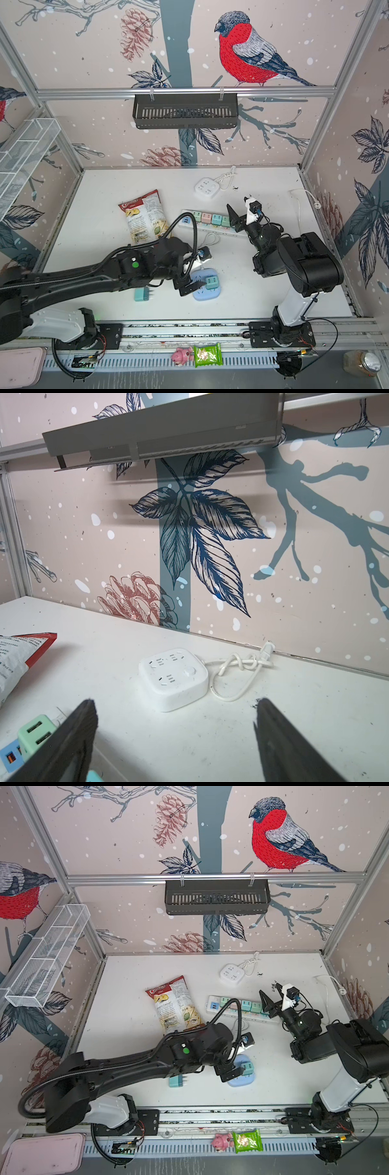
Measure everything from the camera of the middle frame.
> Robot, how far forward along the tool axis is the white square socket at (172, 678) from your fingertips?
17cm.
